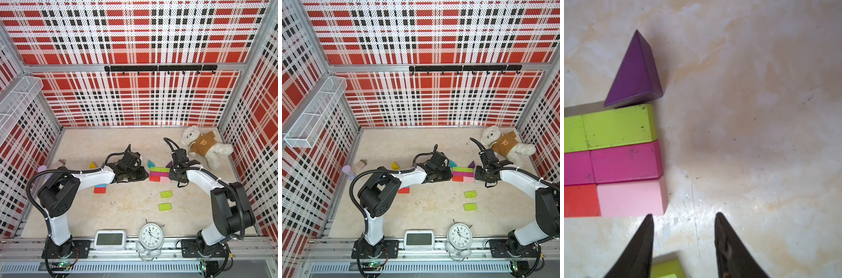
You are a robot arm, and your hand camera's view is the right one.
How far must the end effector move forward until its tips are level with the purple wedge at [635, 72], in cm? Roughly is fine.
6
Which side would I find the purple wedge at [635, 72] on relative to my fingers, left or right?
left
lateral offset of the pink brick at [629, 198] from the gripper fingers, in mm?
left: 47
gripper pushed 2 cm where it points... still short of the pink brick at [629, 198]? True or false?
True
